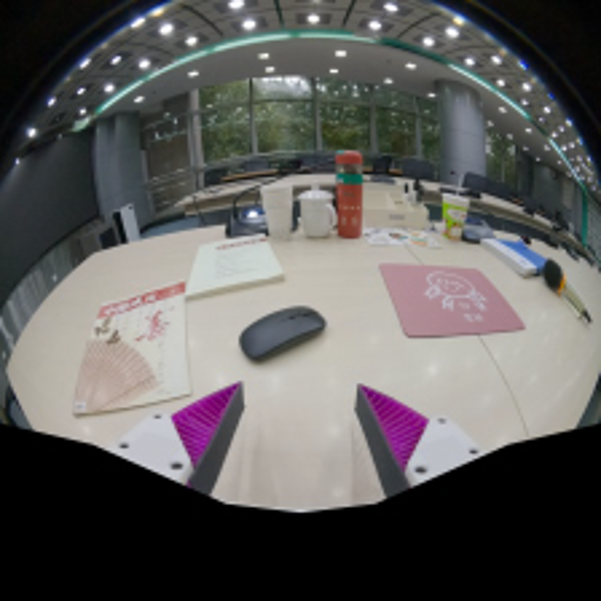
Give an estimate of the distance between point x=205, y=202 and point x=275, y=438. Measure in inches. -> 72.1 inches.
Point x=449, y=336 vs point x=275, y=438, which is nearer the lens? -> Point x=275, y=438.
Farther one, point x=170, y=146 or point x=148, y=280? -> Point x=170, y=146.
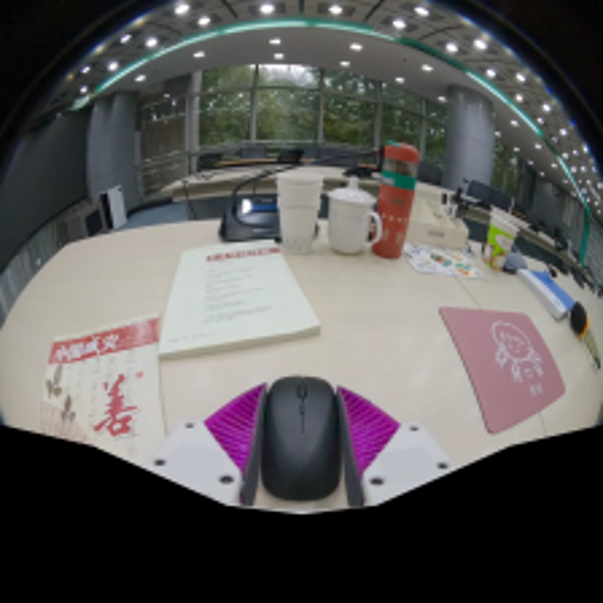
Give an estimate of the distance between point x=388, y=372 and point x=488, y=270. Measure in inches. -> 18.0 inches.
Point x=305, y=122 vs point x=388, y=372, which is nearer the lens? -> Point x=388, y=372.
Farther one, point x=488, y=270 or point x=144, y=362? -> Point x=488, y=270.
